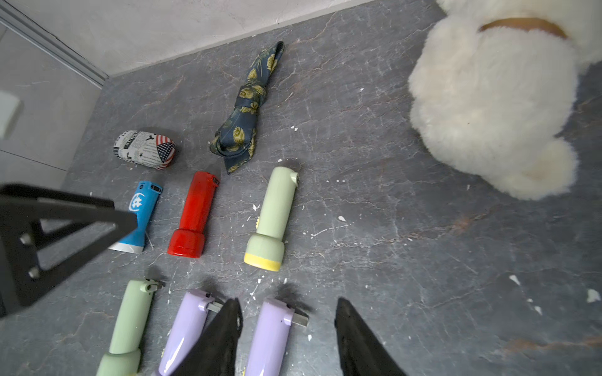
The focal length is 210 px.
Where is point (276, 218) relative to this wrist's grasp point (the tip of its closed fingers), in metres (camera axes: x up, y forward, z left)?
(0.016, 0.162, 0.017)

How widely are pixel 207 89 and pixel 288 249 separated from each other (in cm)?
34.7

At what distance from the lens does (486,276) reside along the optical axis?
0.645ft

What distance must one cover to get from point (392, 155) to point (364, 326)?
0.221 metres

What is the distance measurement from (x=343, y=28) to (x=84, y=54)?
70.9 centimetres

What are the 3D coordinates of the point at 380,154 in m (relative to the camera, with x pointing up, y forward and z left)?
(0.039, 0.264, -0.114)

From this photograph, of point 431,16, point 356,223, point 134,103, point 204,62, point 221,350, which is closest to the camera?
point 221,350

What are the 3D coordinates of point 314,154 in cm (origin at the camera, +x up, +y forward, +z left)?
(4.4, 29.7, -3.5)

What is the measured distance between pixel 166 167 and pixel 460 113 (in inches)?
17.32

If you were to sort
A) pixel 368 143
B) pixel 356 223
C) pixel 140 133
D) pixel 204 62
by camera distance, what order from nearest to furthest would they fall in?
pixel 356 223 < pixel 368 143 < pixel 140 133 < pixel 204 62

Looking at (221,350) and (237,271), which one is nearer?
(221,350)

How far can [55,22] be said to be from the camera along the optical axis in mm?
509

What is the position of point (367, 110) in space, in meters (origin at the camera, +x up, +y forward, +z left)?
(0.100, 0.287, -0.106)

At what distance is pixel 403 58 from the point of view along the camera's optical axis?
291 mm

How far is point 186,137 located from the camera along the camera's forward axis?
40.6 cm

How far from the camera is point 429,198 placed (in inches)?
9.09

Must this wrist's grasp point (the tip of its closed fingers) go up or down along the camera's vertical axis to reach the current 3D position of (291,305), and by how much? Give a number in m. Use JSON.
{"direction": "down", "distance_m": 0.079}

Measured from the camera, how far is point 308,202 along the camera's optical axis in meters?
0.280

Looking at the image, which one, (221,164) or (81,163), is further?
(81,163)

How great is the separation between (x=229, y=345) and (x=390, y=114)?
0.943ft

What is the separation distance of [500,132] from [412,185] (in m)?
0.093

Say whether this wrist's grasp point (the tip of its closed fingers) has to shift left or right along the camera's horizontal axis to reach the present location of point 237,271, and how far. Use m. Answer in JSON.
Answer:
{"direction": "left", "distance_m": 0.072}

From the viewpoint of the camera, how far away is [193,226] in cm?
30.2

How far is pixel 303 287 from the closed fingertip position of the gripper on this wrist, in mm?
169

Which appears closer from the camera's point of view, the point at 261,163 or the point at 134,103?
the point at 261,163

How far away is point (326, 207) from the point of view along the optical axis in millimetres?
269

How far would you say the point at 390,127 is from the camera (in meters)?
0.269
